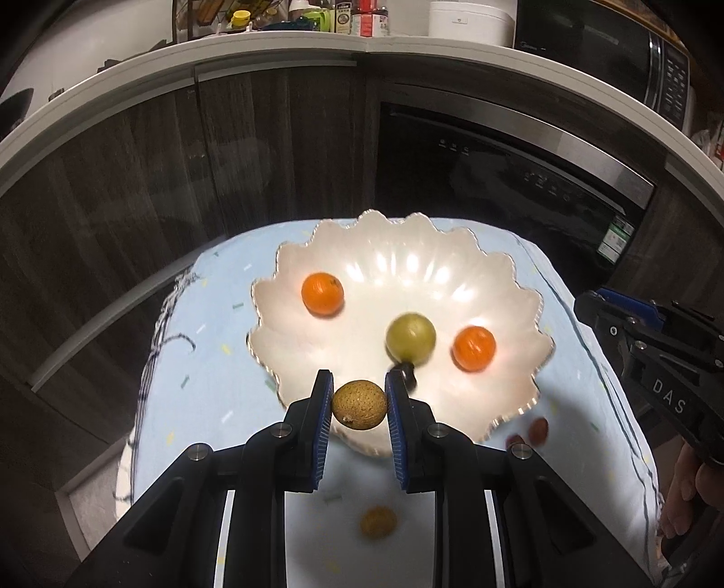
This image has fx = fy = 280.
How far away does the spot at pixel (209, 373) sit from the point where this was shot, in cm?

25.2 cm

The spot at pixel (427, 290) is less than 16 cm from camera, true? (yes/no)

No

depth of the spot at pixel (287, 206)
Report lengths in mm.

572 mm

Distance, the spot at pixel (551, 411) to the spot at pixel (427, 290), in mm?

204 mm

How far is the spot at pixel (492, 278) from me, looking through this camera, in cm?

29.5 cm

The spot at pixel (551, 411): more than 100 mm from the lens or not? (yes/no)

Yes

